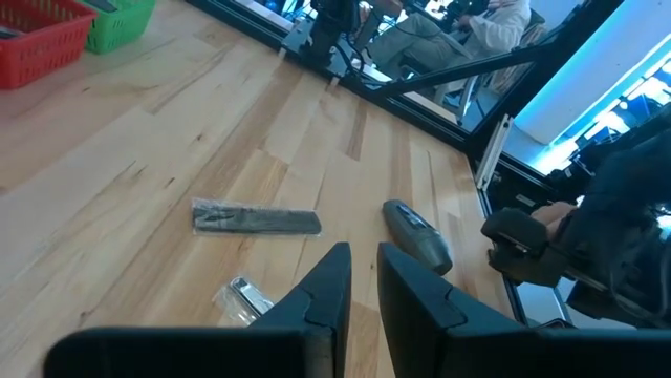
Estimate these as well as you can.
The off-center distance of the green tray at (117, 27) from the gripper centerline is 26.6 centimeters to the left.
Only counting the approach direction, the green tray is forward of the fingertip plane by 33.3 centimeters.
In this camera frame, the fingers aim at the green tray once they move up.
